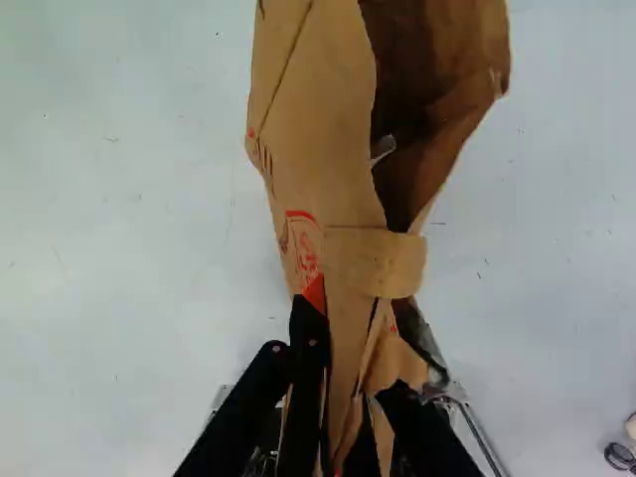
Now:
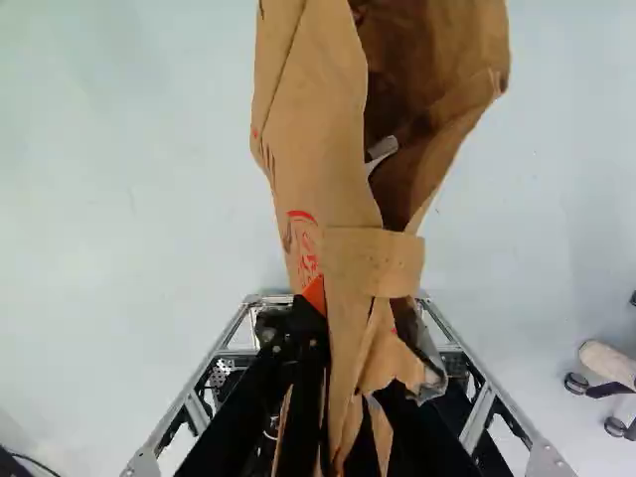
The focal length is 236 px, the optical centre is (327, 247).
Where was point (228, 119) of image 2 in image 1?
[182, 153]
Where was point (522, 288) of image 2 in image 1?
[574, 362]
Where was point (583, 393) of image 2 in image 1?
[627, 469]
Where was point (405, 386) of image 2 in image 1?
on the gripper
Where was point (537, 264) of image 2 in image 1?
[596, 335]
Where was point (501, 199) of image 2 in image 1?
[564, 258]
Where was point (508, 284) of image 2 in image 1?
[558, 358]
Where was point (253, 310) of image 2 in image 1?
hidden
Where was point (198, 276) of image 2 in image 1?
[158, 353]
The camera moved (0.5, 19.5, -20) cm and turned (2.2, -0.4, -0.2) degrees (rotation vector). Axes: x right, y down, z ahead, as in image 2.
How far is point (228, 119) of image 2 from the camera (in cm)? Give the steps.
Same point in image 1: (182, 153)
Lens distortion: small
Without the rotation = (182, 153) rotated by (-2.2, 0.4, 0.2) degrees = (187, 163)
Shift in y = 163 - 119 = 44 px
Pixels from centre = 163 - 247 = -84 px
Depth = (focal length * move down - pixels from centre * move ahead) / shift = (236 * 19.5 - (-84) * (-20)) / 44 = (4602 - 1680) / 44 = 2922 / 44 = 66.4 cm
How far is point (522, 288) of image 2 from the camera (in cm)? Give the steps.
Same point in image 1: (574, 362)
Lens distortion: too large to triangulate
Depth by eye ~ 80.1 cm
